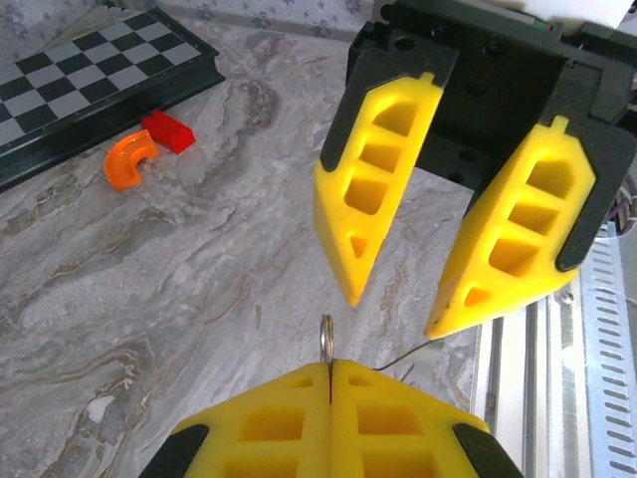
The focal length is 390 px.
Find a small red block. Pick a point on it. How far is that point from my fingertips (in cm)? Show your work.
Where the fingertips would meet: at (328, 386), depth ≈ 9.3 cm
Small red block: at (173, 134), depth ≈ 47.3 cm
Forward = object depth - fingertip depth = 47.3 - 9.3 = 38.0 cm
Right of the fingertips ≈ -18.3 cm
Down from the fingertips ≈ -16.2 cm
Total distance = √(forward² + right² + down²) = √(38.0² + (-18.3)² + (-16.2)²) = 45.2 cm
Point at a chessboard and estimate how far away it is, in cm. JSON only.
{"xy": [70, 97], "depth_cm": 48.3}
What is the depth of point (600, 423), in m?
0.31
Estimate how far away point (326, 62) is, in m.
0.59
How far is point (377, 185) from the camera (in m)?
0.11
